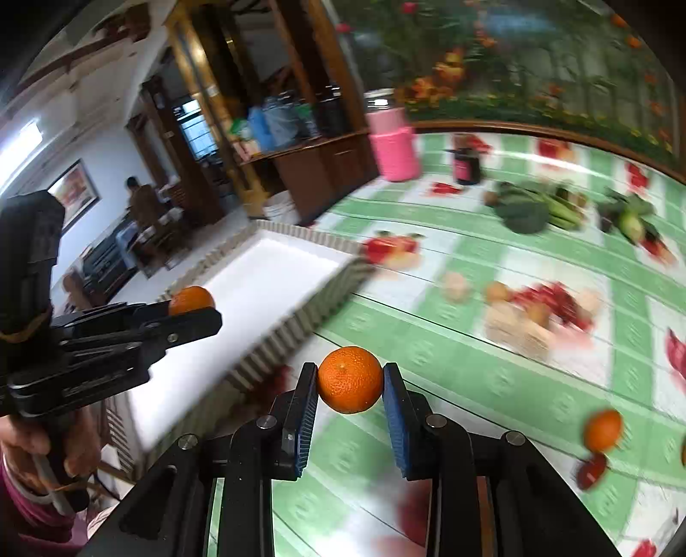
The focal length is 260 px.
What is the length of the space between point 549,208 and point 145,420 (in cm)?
54.3

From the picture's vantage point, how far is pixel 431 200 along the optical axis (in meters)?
0.380

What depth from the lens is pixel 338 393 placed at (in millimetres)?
105

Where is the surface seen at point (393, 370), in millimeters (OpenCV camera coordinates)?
(21, 28, 111)

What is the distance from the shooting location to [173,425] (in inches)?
6.47

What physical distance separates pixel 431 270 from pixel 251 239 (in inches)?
11.11

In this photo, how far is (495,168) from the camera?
16.53 inches

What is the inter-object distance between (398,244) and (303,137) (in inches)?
58.27

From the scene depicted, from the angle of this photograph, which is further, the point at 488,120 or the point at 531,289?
the point at 488,120

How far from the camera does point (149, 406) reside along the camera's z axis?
8.93 inches

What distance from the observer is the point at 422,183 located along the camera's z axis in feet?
1.442

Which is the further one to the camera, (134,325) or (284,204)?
(284,204)

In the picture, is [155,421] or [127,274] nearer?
[155,421]

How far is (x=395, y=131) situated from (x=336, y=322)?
0.372 meters

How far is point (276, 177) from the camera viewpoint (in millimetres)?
1968

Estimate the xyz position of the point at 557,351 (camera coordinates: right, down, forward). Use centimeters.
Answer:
(17.2, 3.8, 16.2)

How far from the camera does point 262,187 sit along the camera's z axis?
1.938 metres

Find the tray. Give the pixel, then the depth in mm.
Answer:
(257, 282), 331 mm
